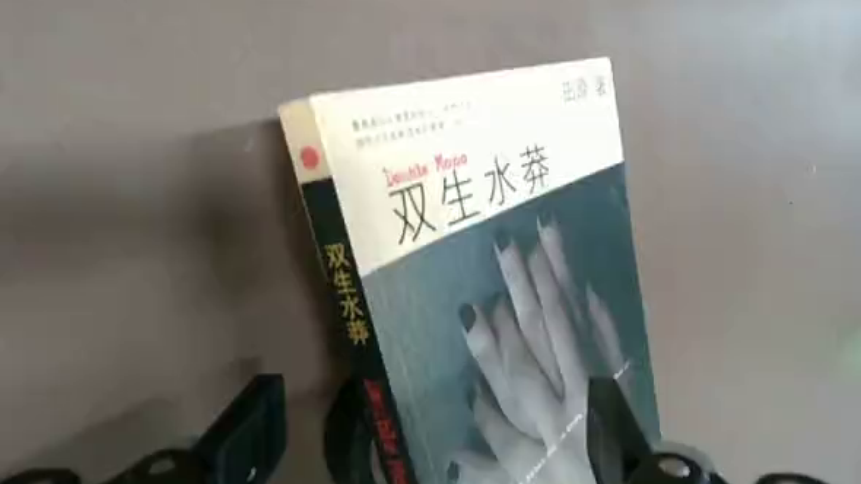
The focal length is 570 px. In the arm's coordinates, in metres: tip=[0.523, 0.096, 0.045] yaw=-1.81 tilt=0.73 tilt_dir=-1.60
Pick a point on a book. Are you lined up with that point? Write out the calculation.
Book: at (464, 197)
Where the gripper would land if it went straight down: (415, 380)
Error right in the picture ~ 0.027 m
Error up in the picture ~ 0.054 m
Picture right, in the arm's axes = (cos(yaw), sin(yaw)) = (cos(-1.81), sin(-1.81)) = (-0.237, -0.972)
Picture up, in the arm's axes = (-sin(yaw), cos(yaw)) = (0.972, -0.237)
Move = error right * picture right + error up * picture up = 0.027 * (-0.237, -0.972) + 0.054 * (0.972, -0.237) = (0.046, -0.039) m
Target = tip + move = (0.523, 0.096) + (0.046, -0.039) = (0.569, 0.057) m
Distance to move = sqrt(0.046**2 + (-0.039)**2) = 0.060 m
Lined up (within 0.02 m)? 0.060 >= 0.02, so no
